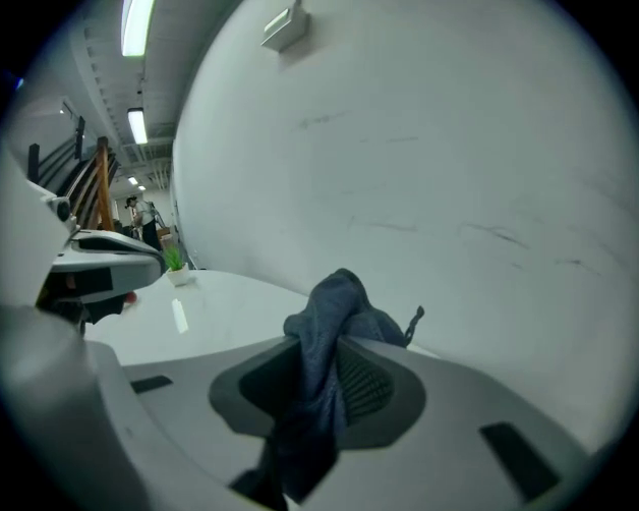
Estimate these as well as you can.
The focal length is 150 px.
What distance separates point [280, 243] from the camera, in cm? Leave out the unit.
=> 33.4
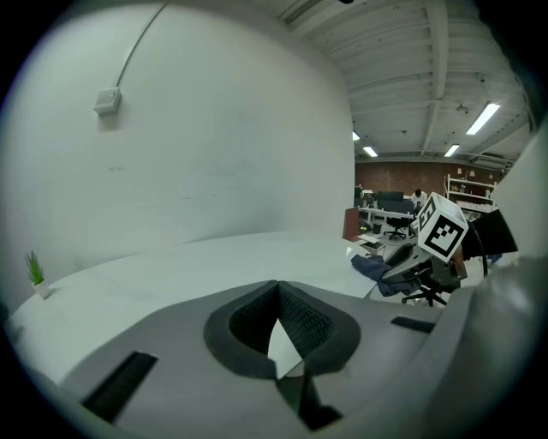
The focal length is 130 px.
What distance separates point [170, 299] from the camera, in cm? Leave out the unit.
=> 19.1
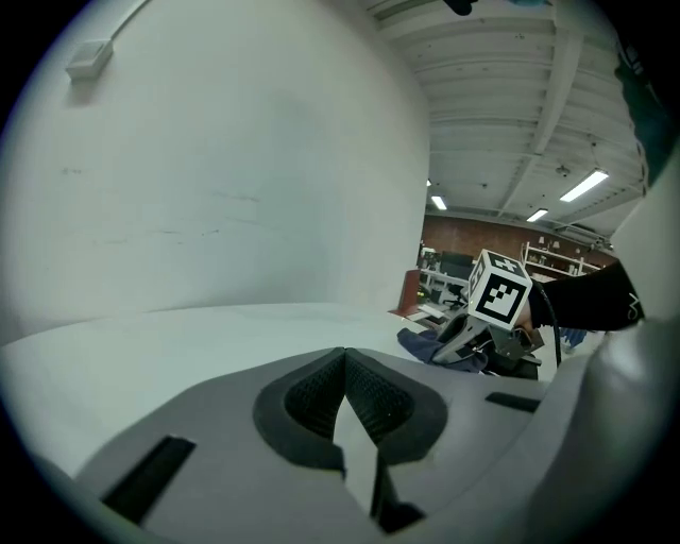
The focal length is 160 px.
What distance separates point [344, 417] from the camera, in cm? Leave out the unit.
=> 15.0
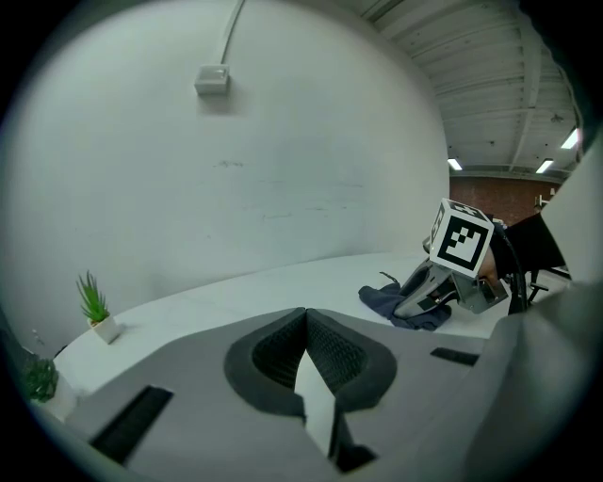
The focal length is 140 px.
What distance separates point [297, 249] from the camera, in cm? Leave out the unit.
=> 45.8
